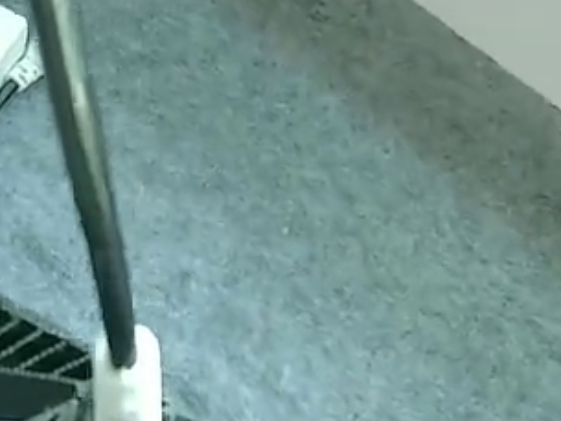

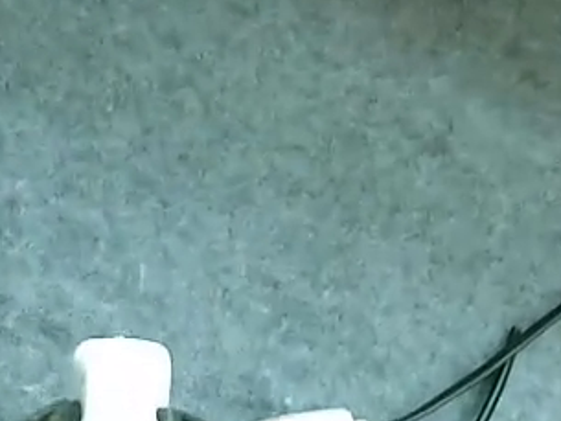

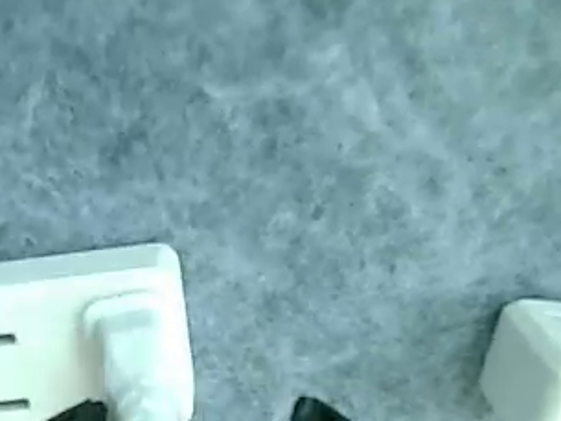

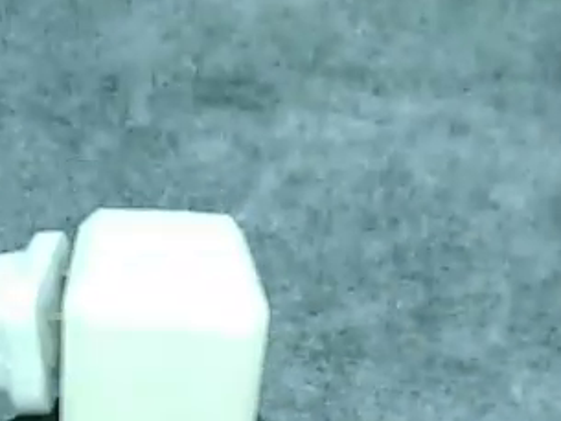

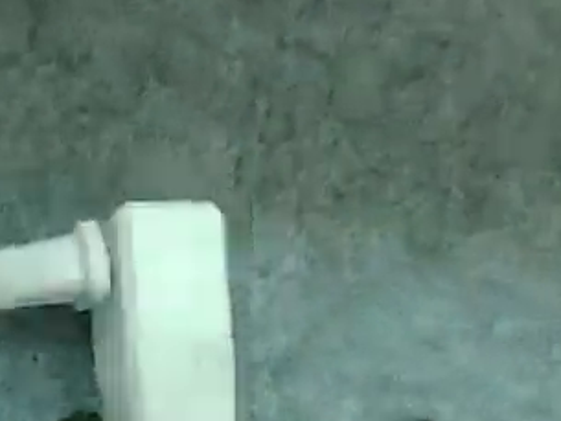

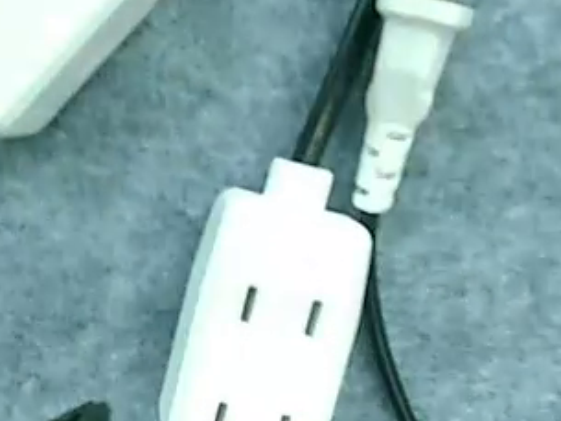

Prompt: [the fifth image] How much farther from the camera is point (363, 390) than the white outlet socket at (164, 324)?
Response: approx. 5.2 centimeters

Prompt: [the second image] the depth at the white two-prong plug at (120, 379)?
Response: approx. 12.6 centimeters

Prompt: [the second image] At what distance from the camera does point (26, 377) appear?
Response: approx. 29.9 centimeters

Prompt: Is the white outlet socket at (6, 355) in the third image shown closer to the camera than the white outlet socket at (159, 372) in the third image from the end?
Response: no

